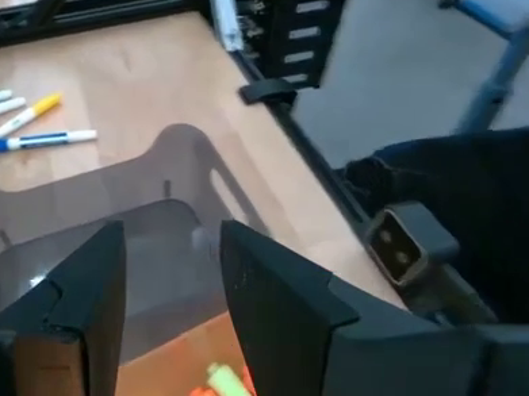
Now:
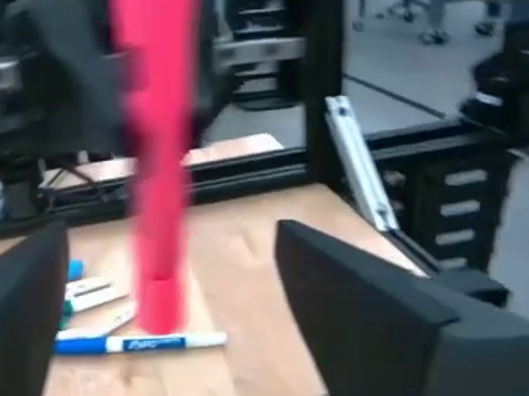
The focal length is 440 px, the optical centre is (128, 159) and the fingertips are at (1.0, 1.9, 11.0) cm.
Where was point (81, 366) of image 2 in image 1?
out of view
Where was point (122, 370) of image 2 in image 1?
[20, 156]
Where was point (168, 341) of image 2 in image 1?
[54, 139]
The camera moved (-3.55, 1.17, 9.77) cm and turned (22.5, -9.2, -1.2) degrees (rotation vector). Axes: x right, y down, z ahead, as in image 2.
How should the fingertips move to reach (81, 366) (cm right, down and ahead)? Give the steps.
In image 1: out of view, so can't triangulate
Depth by eye ≈ 33.0 cm
Right of the camera ≈ -3.5 cm
Down from the camera ≈ 15.7 cm
From the fingertips = (right, down, depth) - fingertips = (-3.5, 15.7, 33.0) - (1.0, 1.9, 11.0) = (-4.5, 13.8, 22.0) cm
If I closed now, would that point be between the fingertips? no
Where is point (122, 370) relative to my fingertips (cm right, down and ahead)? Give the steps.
In image 1: (20, 156)
Lens distortion: small
With the camera's turn undone = (20, 156) rotated by (-22.5, 9.2, 1.2) degrees = (86, 334)
Parallax in x = 86 - 122 = -36 px
Pixels from centre = 86 - 128 = -42 px
Depth = (focal length × move right - pixels from centre × move ahead) / parallax = (440 × (-3.55) - (-42) × 9.77) / (-36) = (-1562 - (-410.34)) / (-36) = -1151.66 / (-36) = 32.0 cm
Right of the camera ≈ -0.4 cm
Down from the camera ≈ 15.5 cm
From the fingertips = (right, down, depth) - fingertips = (-0.4, 15.5, 32.0) - (1.0, 1.9, 11.0) = (-1.4, 13.6, 21.0) cm
If I closed now, would that point be between the fingertips? no
